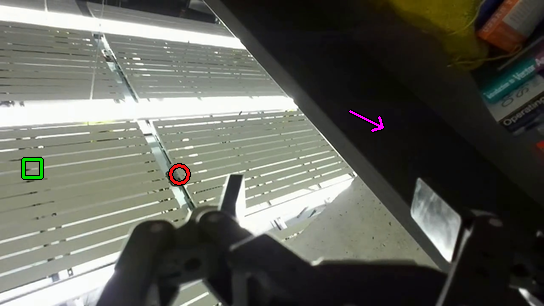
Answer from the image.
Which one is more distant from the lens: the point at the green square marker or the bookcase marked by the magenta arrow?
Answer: The point at the green square marker.
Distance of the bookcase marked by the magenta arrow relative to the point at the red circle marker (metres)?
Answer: 3.5 meters.
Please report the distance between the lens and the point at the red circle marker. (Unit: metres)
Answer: 3.7 meters.
